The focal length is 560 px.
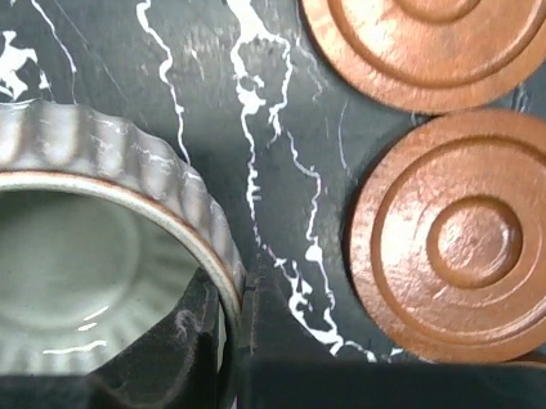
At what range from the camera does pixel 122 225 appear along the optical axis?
0.16 metres

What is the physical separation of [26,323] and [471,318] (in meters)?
0.18

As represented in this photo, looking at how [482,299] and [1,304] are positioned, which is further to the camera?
[482,299]

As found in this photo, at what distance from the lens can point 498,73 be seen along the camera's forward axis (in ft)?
0.72

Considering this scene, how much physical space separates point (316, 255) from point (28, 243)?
12.1 centimetres

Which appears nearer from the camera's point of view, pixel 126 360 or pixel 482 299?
pixel 126 360

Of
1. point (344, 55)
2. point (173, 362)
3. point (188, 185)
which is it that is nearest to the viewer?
point (173, 362)

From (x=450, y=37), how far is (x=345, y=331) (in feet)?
0.42

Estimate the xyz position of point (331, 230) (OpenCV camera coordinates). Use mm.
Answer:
(25, 11, 238)

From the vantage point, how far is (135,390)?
0.126 feet

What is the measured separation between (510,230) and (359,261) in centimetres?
6.6

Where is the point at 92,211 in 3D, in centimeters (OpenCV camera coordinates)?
(-5.2, 0.2, 15.9)

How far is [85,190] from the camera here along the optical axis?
107 mm

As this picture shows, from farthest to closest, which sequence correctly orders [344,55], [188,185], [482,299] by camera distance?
[482,299] → [344,55] → [188,185]

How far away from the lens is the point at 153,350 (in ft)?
0.29

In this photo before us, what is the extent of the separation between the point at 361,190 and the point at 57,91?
0.423ft

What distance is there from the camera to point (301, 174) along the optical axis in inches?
9.21

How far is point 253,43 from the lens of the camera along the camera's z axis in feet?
0.74

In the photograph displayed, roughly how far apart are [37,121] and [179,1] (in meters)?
0.12

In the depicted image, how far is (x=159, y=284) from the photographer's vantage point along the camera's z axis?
163 mm

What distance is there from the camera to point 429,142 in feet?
0.73

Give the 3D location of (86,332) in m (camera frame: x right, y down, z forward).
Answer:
(-0.056, 0.038, 0.165)
